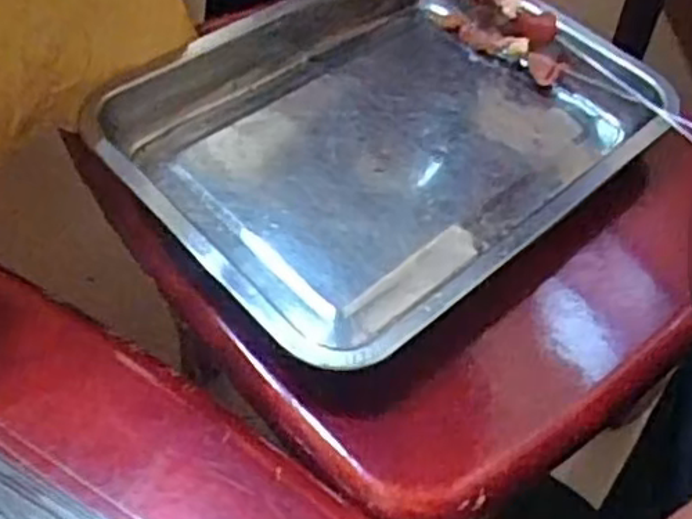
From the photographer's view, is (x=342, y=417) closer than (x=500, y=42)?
Yes

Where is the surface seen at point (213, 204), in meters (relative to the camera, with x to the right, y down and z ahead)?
(-0.084, -0.036, 0.538)

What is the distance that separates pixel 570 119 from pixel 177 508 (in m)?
0.40

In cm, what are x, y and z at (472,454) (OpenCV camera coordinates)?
(6.7, 10.3, 44.8)

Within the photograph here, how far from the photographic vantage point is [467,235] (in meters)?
0.54

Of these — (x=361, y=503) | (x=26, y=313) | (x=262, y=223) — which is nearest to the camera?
(x=361, y=503)

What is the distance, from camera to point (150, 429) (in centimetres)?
44.3

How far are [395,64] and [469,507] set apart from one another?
1.135ft

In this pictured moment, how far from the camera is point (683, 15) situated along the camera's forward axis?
50.31 inches

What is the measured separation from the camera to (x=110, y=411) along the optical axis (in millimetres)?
445

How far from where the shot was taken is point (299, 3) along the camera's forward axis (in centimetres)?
62.3

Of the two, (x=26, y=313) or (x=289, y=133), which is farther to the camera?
(x=289, y=133)

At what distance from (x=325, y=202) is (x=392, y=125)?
0.284 ft

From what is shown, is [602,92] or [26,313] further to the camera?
[602,92]

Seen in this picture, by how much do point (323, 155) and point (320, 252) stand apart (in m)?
0.08

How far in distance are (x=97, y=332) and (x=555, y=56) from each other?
0.38 m

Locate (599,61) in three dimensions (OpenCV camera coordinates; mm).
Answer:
(185, -144, 607)

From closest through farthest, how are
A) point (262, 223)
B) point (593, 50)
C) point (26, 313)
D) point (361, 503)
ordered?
point (361, 503), point (26, 313), point (262, 223), point (593, 50)

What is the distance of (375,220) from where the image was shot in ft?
1.76

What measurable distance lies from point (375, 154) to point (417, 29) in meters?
0.17

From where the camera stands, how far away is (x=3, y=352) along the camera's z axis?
0.46 m

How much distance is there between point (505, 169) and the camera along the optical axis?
1.897 feet

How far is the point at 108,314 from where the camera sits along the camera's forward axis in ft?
3.51
